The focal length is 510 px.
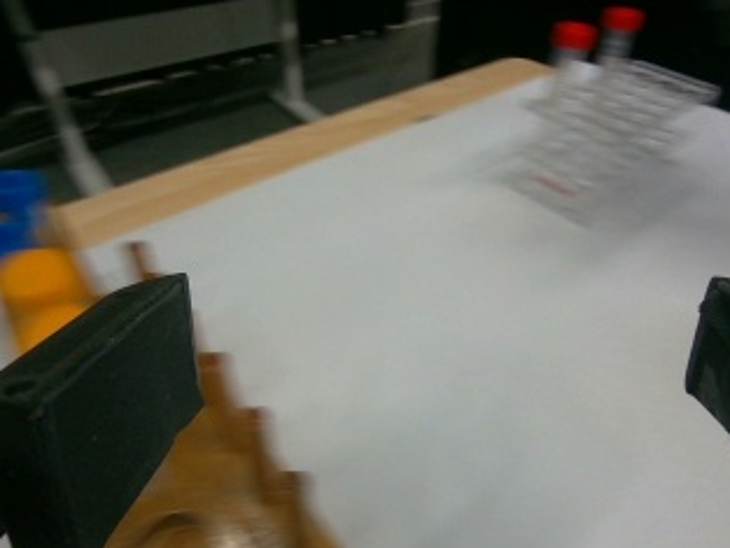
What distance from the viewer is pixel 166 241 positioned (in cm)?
36.8

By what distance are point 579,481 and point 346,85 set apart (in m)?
2.051

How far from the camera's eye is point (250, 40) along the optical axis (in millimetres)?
1751

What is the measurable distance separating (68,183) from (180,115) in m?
0.512

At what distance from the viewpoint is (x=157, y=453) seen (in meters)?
0.079

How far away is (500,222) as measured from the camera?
0.386m

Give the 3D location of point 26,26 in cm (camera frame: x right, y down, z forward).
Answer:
(-85.3, -62.6, 132.6)

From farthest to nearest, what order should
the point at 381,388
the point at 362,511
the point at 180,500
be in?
the point at 381,388 > the point at 362,511 > the point at 180,500

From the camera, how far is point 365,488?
234 millimetres

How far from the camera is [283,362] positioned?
0.288m

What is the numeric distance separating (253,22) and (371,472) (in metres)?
1.794

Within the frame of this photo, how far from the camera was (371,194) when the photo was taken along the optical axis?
1.349 ft

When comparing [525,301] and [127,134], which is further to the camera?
[127,134]

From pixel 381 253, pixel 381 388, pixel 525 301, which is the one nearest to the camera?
pixel 381 388

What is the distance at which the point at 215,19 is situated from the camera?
5.391 ft

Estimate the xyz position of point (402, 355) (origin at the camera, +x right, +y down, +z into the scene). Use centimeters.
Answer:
(2.2, 4.7, 29.1)

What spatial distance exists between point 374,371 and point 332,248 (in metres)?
0.111

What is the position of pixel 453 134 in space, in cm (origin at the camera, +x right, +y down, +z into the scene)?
(8.7, -13.7, 49.2)

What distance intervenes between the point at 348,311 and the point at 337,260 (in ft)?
0.163

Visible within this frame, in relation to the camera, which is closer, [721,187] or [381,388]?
[381,388]

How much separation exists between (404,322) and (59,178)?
158.4 cm

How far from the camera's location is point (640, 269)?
1.130ft

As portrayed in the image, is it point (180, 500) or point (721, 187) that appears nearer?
point (180, 500)
